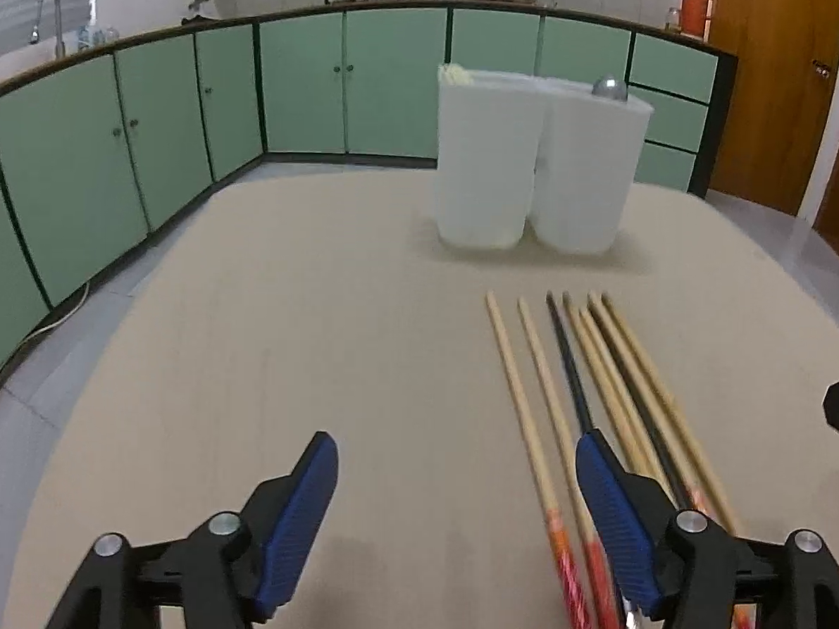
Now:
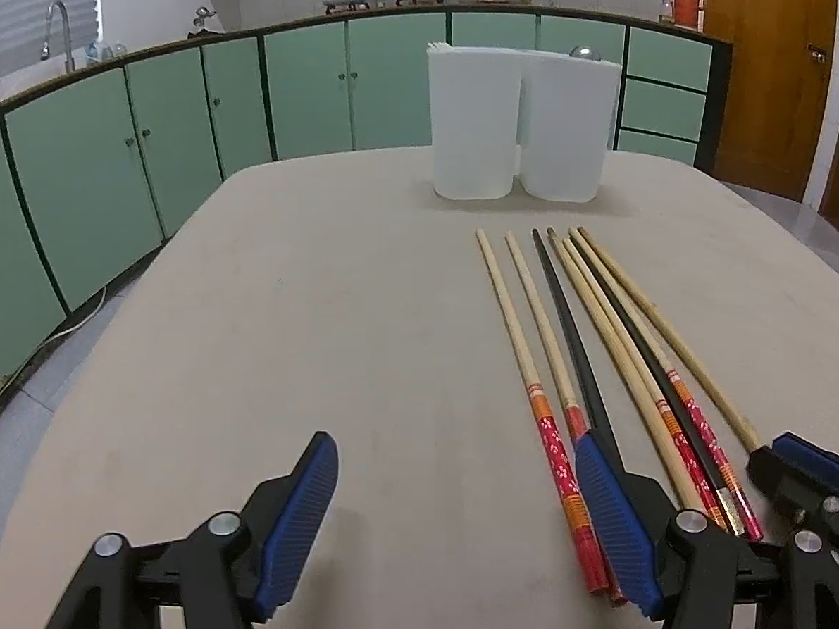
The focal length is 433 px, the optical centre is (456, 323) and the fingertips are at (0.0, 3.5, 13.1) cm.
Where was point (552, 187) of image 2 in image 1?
[566, 237]
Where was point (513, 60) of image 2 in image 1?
[534, 98]
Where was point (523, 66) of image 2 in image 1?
[546, 107]
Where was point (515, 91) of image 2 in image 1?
[535, 134]
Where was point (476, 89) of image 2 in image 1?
[494, 129]
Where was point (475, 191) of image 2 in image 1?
[484, 238]
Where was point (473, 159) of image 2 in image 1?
[484, 203]
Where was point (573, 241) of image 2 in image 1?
[592, 312]
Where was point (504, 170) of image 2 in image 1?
[516, 215]
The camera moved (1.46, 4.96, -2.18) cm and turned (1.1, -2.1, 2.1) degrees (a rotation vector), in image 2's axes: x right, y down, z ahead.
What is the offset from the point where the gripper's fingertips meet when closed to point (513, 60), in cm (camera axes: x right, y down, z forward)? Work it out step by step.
Match in image 1: (534, 98)
Lens distortion: too large to triangulate
Depth ≈ 27.0 cm
Right of the camera ≈ 4.1 cm
Down from the camera ≈ -19.1 cm
From the fingertips = (right, down, depth) - fingertips = (4.1, -19.1, 27.0) - (0.0, 3.5, 13.1) = (4.1, -22.6, 13.9) cm
Would closing now pinch that exact spot? no
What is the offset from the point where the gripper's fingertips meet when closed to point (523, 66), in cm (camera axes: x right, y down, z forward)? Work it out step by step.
Match in image 1: (546, 107)
Lens distortion: too large to triangulate
Depth ≈ 27.4 cm
Right of the camera ≈ 4.9 cm
Down from the camera ≈ -18.8 cm
From the fingertips = (right, down, depth) - fingertips = (4.9, -18.8, 27.4) - (0.0, 3.5, 13.1) = (4.9, -22.3, 14.3) cm
Would closing now pinch that exact spot? no
